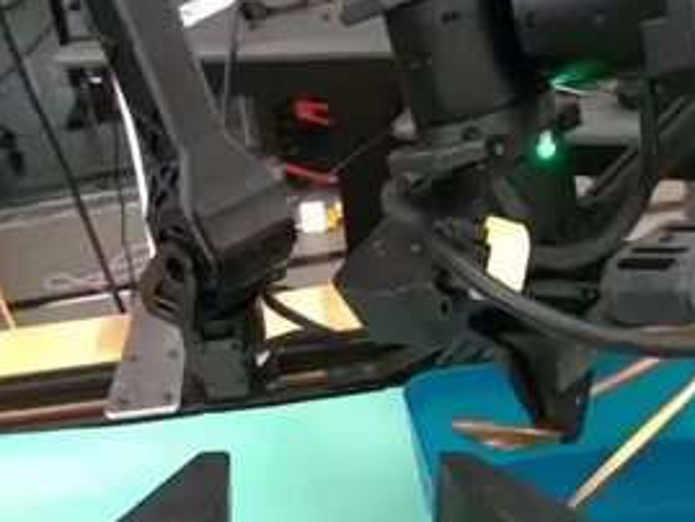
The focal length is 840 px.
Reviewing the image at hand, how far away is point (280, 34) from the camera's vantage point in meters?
0.932

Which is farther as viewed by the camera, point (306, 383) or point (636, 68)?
point (306, 383)

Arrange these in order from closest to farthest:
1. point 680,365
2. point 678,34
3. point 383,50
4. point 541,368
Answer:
point 678,34 → point 541,368 → point 680,365 → point 383,50

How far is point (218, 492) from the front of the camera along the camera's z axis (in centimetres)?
8.8

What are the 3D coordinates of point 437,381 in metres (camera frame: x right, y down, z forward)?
(0.049, 0.067, 0.467)

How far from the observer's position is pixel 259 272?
52.3cm

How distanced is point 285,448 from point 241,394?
2.31 inches

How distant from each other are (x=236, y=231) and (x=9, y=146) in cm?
334.3

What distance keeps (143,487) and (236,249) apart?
0.154m

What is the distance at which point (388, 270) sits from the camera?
0.343 metres

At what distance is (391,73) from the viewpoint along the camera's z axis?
0.853m

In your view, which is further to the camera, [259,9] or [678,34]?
[259,9]

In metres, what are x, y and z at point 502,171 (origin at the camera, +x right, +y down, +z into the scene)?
(0.060, -0.034, 0.342)

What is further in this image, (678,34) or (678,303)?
(678,303)

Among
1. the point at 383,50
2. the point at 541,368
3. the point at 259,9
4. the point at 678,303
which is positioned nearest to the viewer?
the point at 678,303

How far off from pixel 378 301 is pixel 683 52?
13.7cm

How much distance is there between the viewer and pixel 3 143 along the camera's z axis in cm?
350.2

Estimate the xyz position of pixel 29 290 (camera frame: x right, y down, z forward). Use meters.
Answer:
(-1.062, 0.097, 2.695)

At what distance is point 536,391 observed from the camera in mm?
380

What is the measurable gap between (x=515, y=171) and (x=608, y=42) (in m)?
0.062

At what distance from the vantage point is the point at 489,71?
0.336 meters

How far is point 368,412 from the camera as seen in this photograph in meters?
0.529

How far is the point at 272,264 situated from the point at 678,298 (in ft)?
0.883
